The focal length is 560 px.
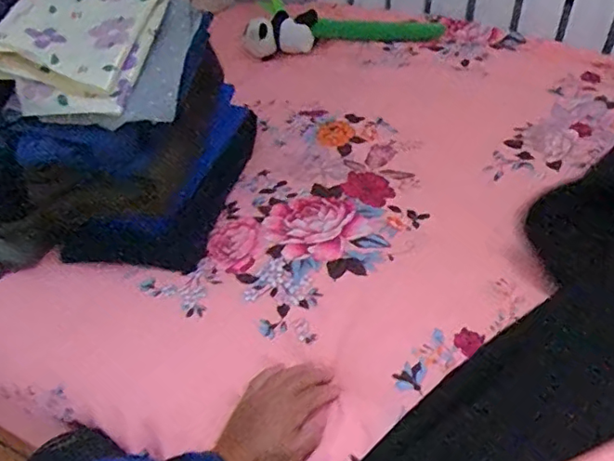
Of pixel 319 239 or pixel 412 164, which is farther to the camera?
pixel 412 164

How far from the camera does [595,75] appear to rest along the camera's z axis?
914 mm

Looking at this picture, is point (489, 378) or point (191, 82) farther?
point (191, 82)

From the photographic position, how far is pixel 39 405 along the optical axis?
0.62 meters

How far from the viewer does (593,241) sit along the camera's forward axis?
1.999ft

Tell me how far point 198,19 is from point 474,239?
0.43 metres

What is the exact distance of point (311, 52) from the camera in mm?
1037

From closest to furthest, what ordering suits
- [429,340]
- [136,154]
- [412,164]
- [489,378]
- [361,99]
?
[489,378] < [429,340] < [136,154] < [412,164] < [361,99]

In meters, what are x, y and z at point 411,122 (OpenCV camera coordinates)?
(0.161, -0.167, 0.863)

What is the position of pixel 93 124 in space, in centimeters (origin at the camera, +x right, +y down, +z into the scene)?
(-23.4, -11.6, 61.8)

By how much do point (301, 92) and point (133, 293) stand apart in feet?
1.50

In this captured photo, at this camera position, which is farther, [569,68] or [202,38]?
[569,68]

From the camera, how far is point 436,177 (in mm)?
773

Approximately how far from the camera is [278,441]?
505 mm

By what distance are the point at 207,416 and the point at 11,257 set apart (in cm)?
31.0

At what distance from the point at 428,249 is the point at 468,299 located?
85 millimetres

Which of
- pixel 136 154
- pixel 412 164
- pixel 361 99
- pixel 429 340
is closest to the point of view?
pixel 429 340

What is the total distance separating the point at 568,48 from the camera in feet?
3.15

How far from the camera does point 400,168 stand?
0.79 metres

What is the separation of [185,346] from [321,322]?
16.9 centimetres

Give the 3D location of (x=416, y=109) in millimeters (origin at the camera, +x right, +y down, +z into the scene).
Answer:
(173, -191, 881)

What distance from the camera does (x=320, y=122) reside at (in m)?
0.88

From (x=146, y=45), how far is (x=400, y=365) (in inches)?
17.94
